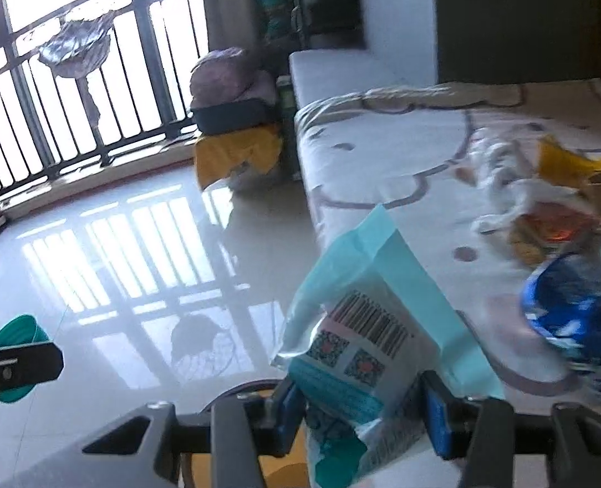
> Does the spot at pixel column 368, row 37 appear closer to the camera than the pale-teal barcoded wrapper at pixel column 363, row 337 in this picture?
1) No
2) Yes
1)
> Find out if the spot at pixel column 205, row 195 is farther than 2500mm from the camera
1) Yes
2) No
2)
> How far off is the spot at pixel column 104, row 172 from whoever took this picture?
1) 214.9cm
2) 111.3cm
1)
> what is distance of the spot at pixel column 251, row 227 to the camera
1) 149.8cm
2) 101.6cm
1)
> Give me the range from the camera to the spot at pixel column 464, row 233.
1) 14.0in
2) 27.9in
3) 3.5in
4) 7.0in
1)
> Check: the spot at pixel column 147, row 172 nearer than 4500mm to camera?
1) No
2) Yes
2)
